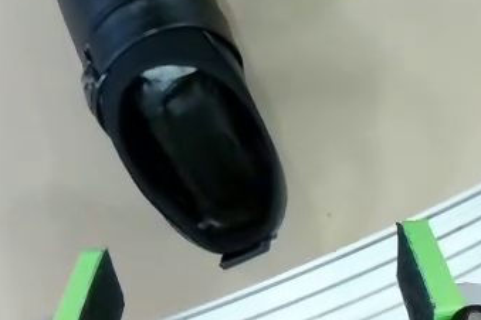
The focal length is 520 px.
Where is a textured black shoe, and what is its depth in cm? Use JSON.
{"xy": [162, 61], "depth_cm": 22.1}
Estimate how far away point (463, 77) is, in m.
0.331
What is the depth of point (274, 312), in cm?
51.2
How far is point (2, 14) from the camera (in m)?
0.298
